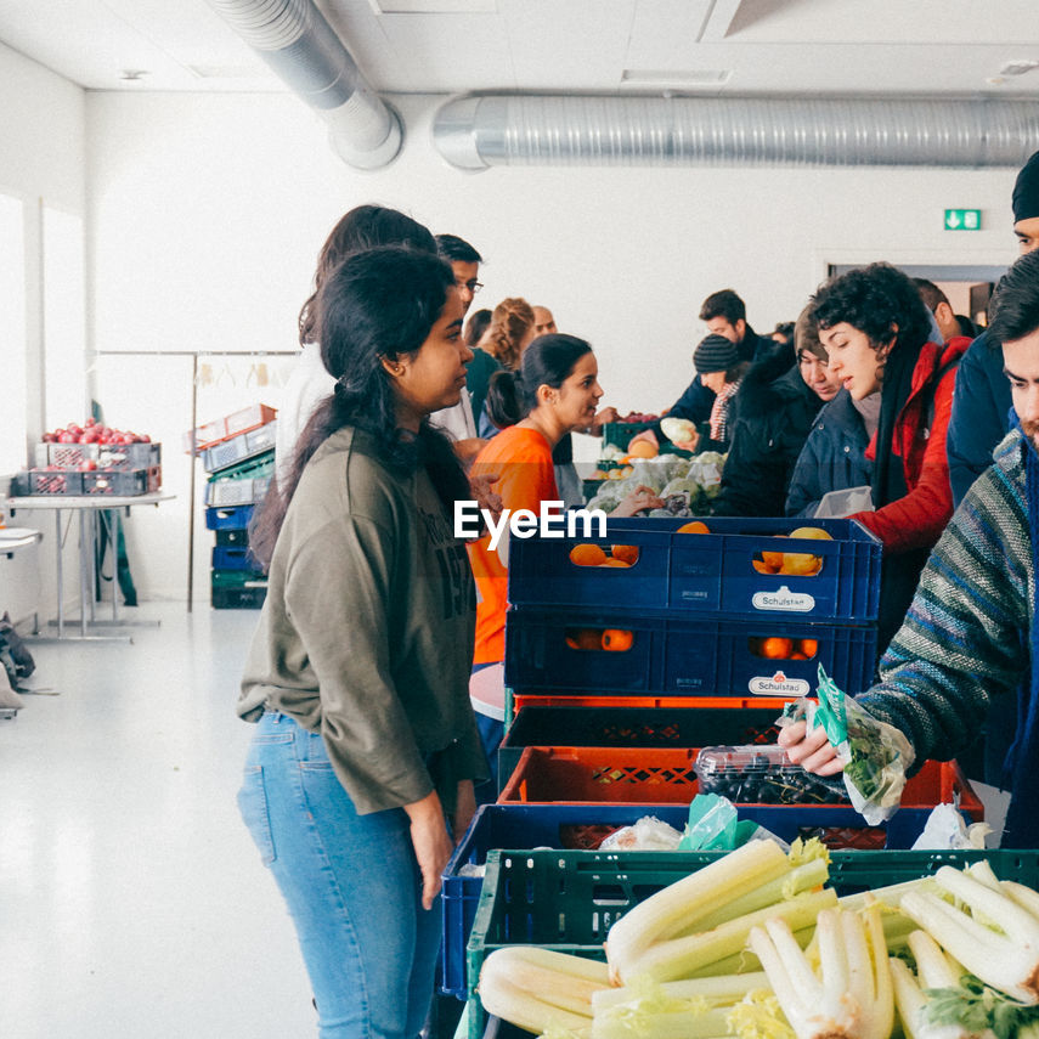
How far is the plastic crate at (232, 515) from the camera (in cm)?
841.4
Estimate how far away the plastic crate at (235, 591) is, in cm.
848.4
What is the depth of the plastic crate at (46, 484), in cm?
727.7
